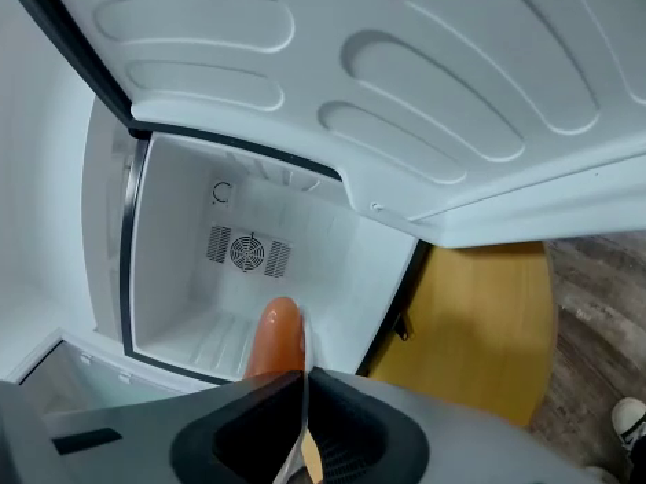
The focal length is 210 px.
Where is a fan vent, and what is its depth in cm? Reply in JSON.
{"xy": [248, 252], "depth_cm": 47.1}
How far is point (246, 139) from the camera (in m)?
0.17
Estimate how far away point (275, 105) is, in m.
0.14
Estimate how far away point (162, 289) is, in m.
0.34
